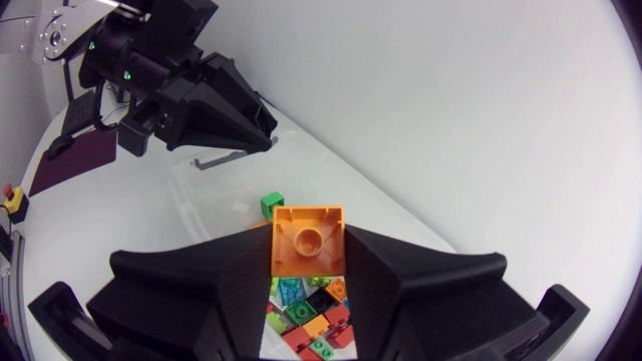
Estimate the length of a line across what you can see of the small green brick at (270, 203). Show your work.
Physical size ≈ 3.8 cm
Edges: (262, 213), (278, 194)
Size in pixels = √((278 − 262)² + (213 − 194)²) = 25 px
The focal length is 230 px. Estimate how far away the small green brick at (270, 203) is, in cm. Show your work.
Distance from the camera = focal length × physical size ÷ size in pixels = 230 × 3.8 ÷ 25 = 35.0 cm
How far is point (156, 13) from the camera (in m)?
0.102
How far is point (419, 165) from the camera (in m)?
0.455
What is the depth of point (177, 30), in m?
0.114
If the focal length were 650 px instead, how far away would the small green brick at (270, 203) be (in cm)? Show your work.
Distance from the camera = focal length × physical size ÷ size in pixels = 650 × 3.8 ÷ 25 = 98.8 cm
